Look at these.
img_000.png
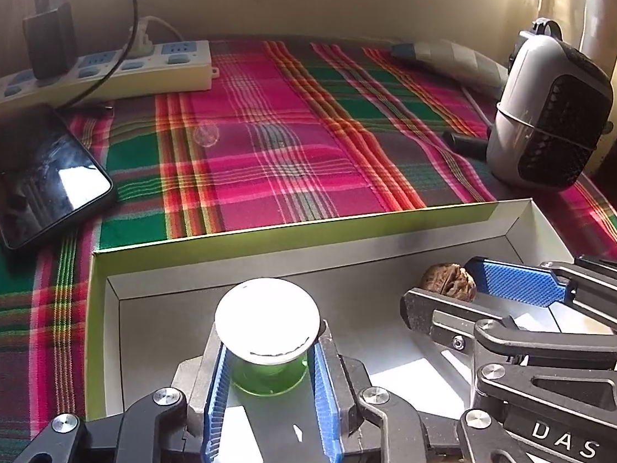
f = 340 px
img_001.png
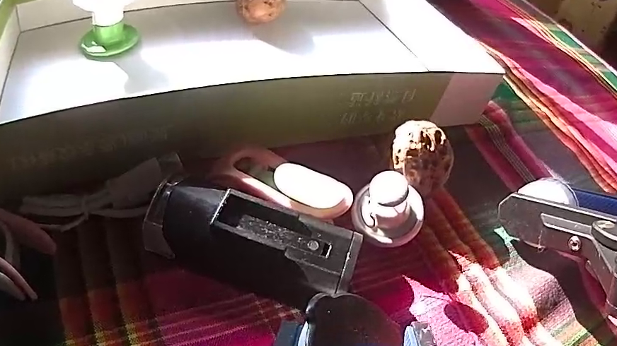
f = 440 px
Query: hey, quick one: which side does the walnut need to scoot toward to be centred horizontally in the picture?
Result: left
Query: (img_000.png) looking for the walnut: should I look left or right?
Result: right
